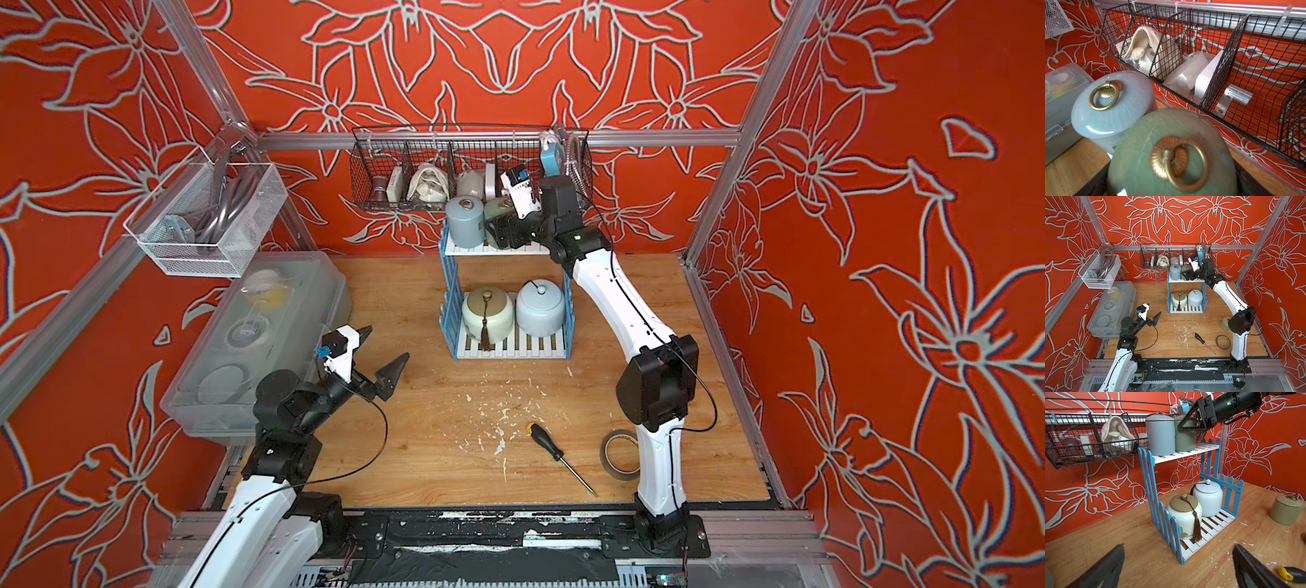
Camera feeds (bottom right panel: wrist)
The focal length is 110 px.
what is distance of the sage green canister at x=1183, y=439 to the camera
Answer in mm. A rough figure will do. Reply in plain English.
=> From the lens, the sage green canister at x=1183, y=439 is about 322 mm away.
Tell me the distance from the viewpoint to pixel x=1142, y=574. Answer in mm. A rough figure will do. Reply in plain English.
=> The distance between the lens and pixel x=1142, y=574 is 315 mm.
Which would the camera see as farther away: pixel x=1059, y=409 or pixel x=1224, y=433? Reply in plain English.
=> Looking at pixel x=1059, y=409 and pixel x=1224, y=433, the one further back is pixel x=1224, y=433.
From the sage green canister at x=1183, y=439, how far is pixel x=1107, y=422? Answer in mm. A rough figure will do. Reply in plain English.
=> Measured in 3D, the distance from the sage green canister at x=1183, y=439 to pixel x=1107, y=422 is 231 mm.
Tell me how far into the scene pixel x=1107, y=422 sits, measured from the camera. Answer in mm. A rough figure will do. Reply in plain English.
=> In this image, the depth of pixel x=1107, y=422 is roughly 320 mm.
